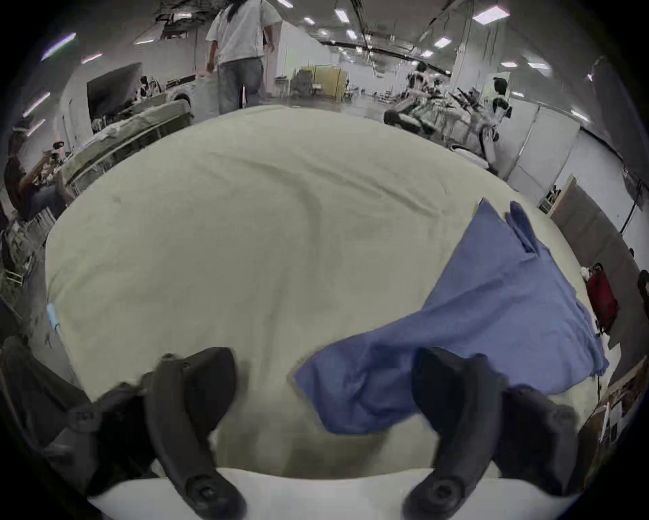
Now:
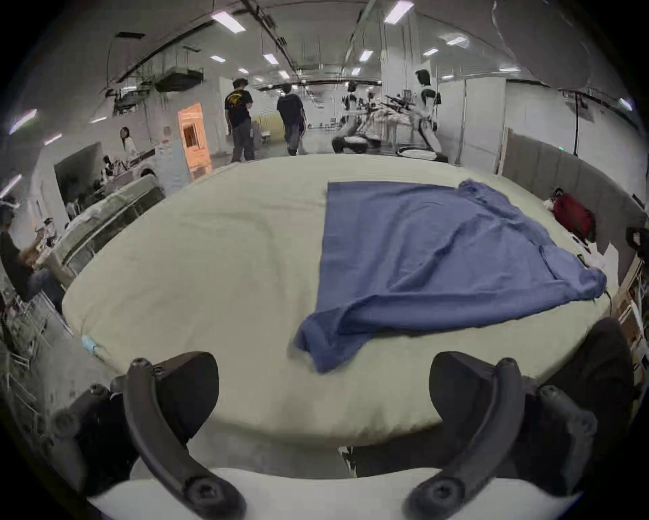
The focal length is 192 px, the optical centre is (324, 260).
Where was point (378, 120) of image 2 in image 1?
[438, 109]
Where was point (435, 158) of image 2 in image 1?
[488, 168]
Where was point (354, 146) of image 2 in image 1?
[406, 125]
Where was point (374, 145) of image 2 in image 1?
[426, 131]
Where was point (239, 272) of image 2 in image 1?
[248, 279]
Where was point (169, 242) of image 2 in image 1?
[166, 188]
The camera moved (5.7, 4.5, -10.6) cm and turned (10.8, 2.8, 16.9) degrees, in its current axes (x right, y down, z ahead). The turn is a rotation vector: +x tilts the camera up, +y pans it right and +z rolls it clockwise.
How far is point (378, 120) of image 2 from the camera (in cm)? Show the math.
Same point in image 1: (438, 109)
Lens distortion: too large to triangulate
Depth ≈ 369.7 cm
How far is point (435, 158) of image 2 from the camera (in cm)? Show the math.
Same point in image 1: (488, 168)
Lens distortion: too large to triangulate
Depth ≈ 206.1 cm
